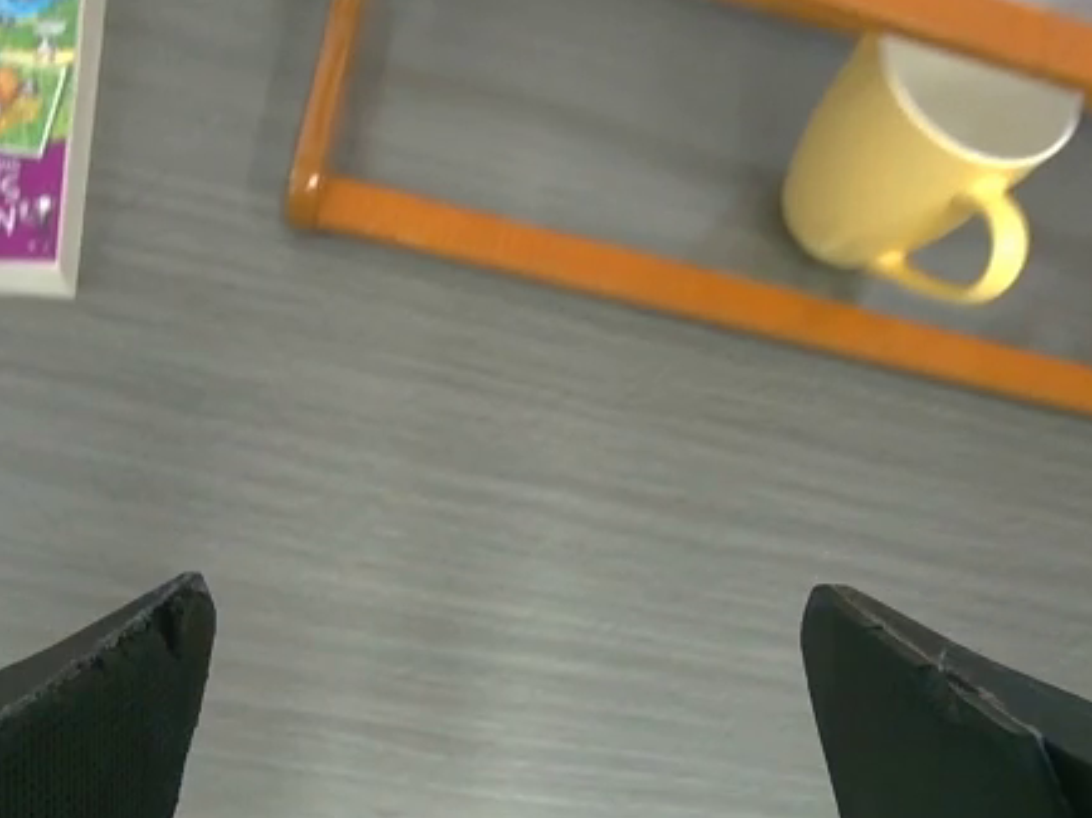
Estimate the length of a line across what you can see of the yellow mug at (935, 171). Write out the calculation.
Real span ≈ 8.4 cm
Opposite edges: (805, 129), (1011, 196)
Span in pixels = √((1011 − 805)² + (196 − 129)²) = 217 px
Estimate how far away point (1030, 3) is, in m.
0.321
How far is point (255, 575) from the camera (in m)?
0.365
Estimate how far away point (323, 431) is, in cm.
38.4
